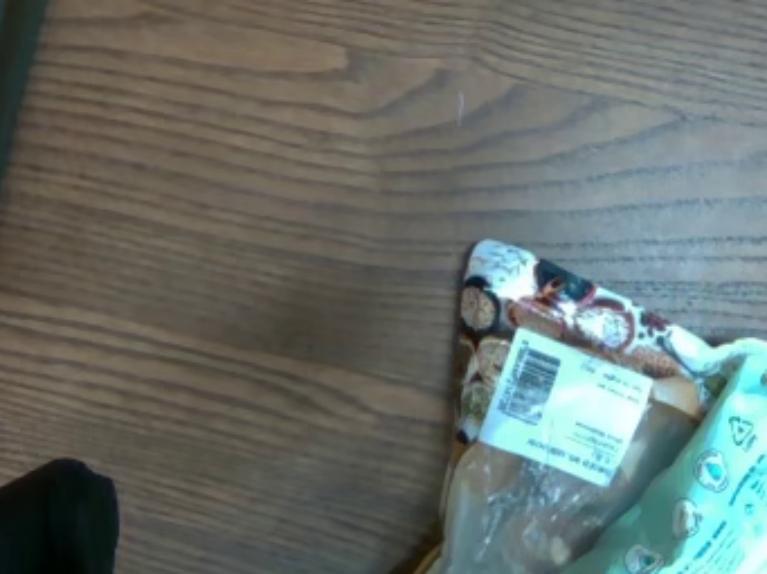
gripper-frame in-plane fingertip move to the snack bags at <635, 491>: Right by 6.0 cm, down by 10.6 cm
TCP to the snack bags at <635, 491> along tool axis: 11.0 cm
